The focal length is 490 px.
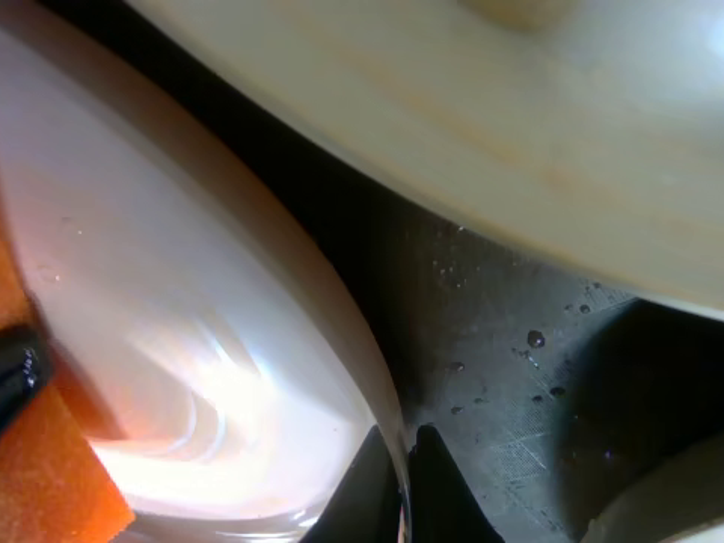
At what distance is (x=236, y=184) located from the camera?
76 millimetres

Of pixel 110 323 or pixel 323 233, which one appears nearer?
pixel 323 233

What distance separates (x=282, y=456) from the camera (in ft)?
0.39

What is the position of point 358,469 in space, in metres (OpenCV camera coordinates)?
(0.000, 0.030, 0.074)

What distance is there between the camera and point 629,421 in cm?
8.5

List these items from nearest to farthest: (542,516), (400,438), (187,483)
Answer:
(400,438)
(542,516)
(187,483)

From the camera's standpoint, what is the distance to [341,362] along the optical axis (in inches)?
3.62

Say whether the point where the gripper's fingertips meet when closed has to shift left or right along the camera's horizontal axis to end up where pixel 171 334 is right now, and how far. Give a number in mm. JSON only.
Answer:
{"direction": "left", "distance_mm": 46}

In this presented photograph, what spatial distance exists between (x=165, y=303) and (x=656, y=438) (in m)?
0.10

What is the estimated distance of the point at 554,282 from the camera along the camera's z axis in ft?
0.24

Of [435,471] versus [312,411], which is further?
[312,411]

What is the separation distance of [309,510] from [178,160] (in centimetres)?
10.2

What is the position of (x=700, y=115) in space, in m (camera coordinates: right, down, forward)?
(0.038, -0.017, 0.051)

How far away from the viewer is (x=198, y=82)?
2.71 inches

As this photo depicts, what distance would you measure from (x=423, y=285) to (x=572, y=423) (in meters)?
0.04

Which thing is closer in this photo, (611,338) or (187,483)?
(611,338)

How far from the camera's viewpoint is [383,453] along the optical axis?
0.08m

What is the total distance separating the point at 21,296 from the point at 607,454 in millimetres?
120

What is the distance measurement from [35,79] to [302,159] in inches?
1.55

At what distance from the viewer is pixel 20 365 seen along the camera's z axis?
10.2 cm

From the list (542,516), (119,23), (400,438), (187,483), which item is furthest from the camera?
(187,483)

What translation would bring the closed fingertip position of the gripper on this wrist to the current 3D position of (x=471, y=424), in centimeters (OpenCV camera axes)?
(1.4, -0.3, 0.5)

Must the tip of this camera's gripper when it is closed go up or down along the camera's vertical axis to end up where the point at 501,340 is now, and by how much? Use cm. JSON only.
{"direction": "up", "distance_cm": 2.3}

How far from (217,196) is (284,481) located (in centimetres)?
8.3

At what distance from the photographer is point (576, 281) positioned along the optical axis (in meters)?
0.07

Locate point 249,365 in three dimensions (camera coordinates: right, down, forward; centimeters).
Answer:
(-2.2, 1.9, 10.0)

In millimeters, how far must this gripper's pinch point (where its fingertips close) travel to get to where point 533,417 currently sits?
26
